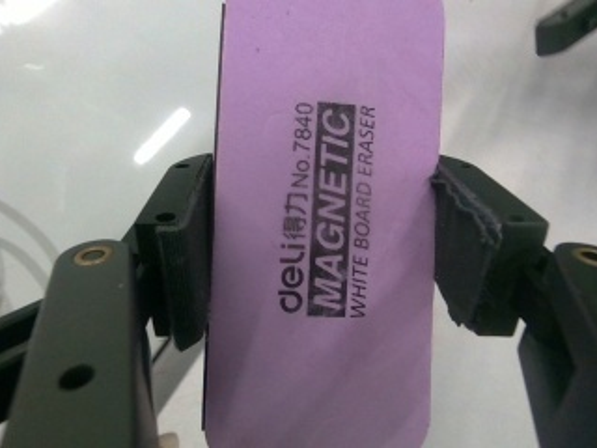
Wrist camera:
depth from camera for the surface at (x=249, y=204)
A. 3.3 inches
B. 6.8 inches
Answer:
A.
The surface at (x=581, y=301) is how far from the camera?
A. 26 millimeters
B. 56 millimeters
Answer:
B.
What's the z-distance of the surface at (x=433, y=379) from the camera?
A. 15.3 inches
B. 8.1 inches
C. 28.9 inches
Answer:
B.
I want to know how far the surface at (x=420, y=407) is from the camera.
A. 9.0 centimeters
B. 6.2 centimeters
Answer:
A.
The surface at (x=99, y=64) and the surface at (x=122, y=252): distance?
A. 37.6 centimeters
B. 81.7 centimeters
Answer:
A.
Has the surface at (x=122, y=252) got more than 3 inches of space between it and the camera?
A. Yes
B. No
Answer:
B.
